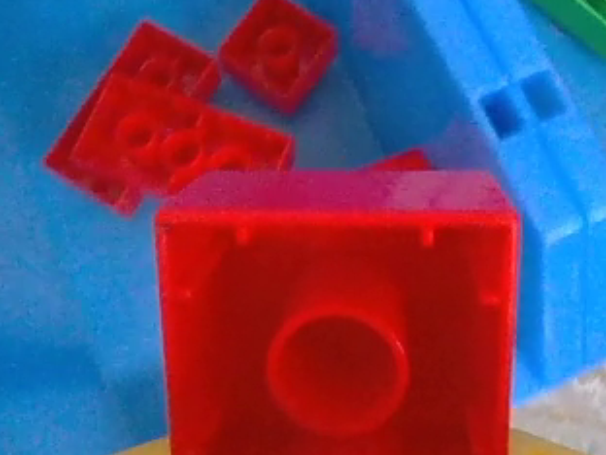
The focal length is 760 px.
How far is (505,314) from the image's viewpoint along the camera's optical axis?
0.223ft

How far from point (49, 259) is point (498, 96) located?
174mm

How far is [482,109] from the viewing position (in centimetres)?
17.3

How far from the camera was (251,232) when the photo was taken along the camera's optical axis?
2.70 inches

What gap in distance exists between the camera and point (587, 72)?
0.287 meters

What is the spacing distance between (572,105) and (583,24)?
0.394 feet

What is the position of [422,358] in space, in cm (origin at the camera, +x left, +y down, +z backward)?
(-1.1, 1.2, -7.0)

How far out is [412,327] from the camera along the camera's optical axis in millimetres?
70

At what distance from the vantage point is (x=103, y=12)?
0.979ft

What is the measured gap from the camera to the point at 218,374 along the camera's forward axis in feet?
0.239

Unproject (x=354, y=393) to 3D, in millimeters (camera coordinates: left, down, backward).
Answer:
(-5, 15, -71)

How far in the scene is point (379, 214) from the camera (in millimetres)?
67

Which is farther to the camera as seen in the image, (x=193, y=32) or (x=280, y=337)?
(x=193, y=32)

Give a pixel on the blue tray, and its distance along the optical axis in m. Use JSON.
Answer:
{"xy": [558, 230], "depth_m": 0.167}

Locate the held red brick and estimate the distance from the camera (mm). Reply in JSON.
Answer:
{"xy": [338, 444], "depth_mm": 72}

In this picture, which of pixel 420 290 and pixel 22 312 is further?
pixel 22 312

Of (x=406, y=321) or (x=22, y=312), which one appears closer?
(x=406, y=321)

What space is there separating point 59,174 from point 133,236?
3.6cm
